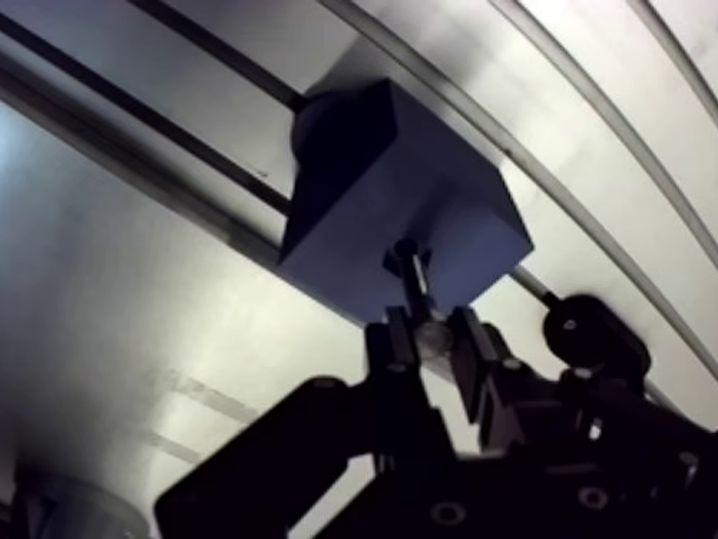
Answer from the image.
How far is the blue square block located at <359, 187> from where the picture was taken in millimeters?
199mm.

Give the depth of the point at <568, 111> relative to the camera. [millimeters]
250mm.

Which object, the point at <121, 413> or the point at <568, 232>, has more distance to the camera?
The point at <121, 413>.

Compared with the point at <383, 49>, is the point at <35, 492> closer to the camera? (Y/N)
N.

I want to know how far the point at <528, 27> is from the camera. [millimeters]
232mm.

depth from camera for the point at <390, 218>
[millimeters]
207mm.

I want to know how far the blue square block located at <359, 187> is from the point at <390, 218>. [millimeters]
18mm.

